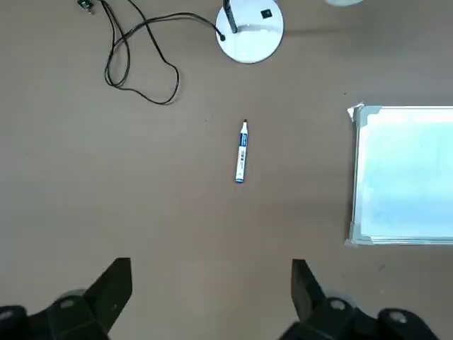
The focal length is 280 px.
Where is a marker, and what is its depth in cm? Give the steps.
Pixel: (241, 152)
Edge pixels: (239, 183), (245, 119)
Span in the image = sqrt((245 - 239)^2 + (183 - 119)^2) = 64 px
Physical span: about 13.6 cm
Depth = focal length * physical span / span in the image = 280 * 13.6 / 64 = 59.5 cm
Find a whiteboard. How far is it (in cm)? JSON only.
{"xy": [408, 173], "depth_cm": 57.7}
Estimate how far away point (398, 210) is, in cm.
58.5
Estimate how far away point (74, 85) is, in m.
0.601
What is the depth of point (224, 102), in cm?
58.9
